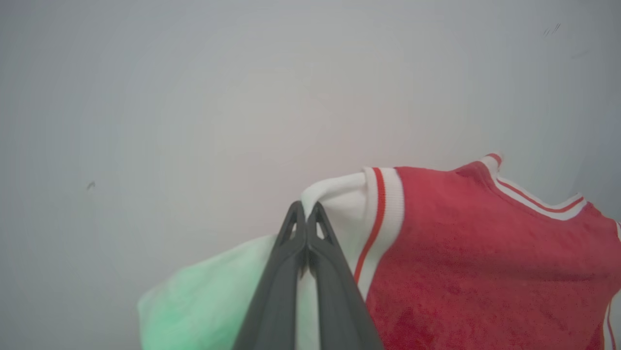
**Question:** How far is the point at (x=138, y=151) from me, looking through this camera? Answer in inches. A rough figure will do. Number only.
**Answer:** 9

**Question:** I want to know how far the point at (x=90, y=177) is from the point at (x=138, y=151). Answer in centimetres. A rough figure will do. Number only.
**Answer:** 5

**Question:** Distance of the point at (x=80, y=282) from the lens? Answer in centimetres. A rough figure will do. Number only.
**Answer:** 24

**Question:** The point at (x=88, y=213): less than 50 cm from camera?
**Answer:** yes

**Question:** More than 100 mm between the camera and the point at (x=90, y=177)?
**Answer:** yes

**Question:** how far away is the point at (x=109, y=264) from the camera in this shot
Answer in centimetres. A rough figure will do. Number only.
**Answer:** 24

